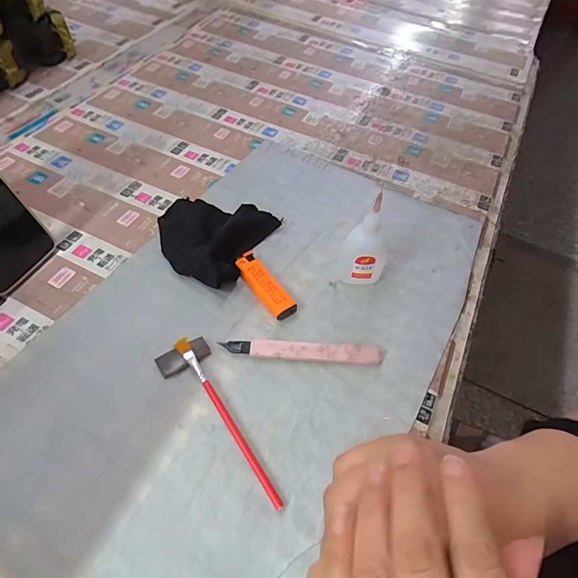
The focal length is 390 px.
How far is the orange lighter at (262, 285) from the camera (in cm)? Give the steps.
Edge pixels: (239, 257), (291, 315)
True span parallel to the image plane: about 7.5 cm
Apparent span = sqrt((291 - 239)^2 + (315 - 257)^2) = 78 px
Depth = focal length * true span / apparent span = 390 * 7.5 / 78 = 37.5 cm
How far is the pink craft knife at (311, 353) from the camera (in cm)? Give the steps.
Edge pixels: (222, 347), (384, 355)
True span parallel to the image plane: about 14.1 cm
Apparent span = sqrt((384 - 222)^2 + (355 - 347)^2) = 162 px
Depth = focal length * true span / apparent span = 390 * 14.1 / 162 = 33.9 cm
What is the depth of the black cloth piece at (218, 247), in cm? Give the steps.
Edge pixels: (157, 224), (281, 224)
True span parallel to the image plane: about 12.9 cm
Apparent span = 281 - 157 = 124 px
Depth = focal length * true span / apparent span = 390 * 12.9 / 124 = 40.6 cm
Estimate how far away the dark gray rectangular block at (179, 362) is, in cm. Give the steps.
Edge pixels: (158, 370), (207, 343)
True span parallel to the image plane: about 4.6 cm
Apparent span = sqrt((207 - 158)^2 + (370 - 343)^2) = 56 px
Depth = focal length * true span / apparent span = 390 * 4.6 / 56 = 32.0 cm
